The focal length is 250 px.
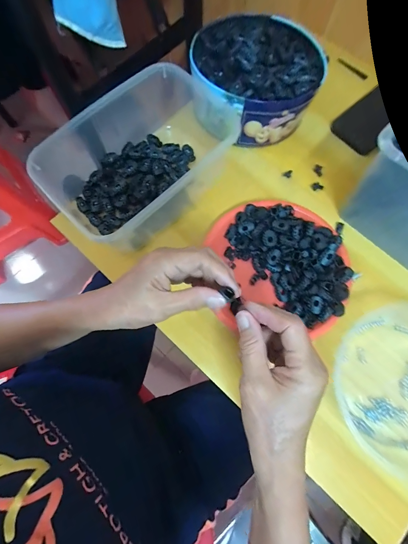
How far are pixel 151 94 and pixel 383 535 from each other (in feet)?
2.050

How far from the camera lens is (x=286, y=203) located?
35.7 centimetres

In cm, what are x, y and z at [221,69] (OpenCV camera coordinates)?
(2.5, -29.7, 37.0)

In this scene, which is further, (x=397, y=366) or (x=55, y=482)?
(x=397, y=366)

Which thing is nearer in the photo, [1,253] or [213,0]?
[213,0]

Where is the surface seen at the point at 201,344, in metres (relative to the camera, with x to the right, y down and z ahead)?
(-0.004, 0.098, 0.343)

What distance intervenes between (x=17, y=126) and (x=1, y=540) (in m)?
1.465

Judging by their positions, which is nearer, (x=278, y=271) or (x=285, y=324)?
(x=285, y=324)

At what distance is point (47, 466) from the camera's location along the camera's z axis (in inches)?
7.49

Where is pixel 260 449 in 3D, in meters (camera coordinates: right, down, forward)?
(0.043, 0.136, 0.194)

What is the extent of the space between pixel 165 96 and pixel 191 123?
56mm

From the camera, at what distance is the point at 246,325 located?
228 millimetres

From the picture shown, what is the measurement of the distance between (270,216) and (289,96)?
17.7cm

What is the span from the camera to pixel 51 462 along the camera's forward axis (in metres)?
0.195

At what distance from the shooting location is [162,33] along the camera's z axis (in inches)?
21.50

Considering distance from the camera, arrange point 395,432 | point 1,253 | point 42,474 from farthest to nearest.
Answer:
point 1,253
point 395,432
point 42,474

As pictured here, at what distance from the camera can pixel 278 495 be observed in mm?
191

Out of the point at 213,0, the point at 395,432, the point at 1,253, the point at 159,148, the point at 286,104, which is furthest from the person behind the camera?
the point at 1,253

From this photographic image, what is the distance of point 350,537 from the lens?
0.663 m

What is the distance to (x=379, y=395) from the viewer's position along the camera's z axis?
31.8 centimetres

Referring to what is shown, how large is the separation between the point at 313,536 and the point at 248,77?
89.8 cm

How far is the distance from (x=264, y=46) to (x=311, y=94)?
10.4 centimetres

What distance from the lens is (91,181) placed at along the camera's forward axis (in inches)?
14.95
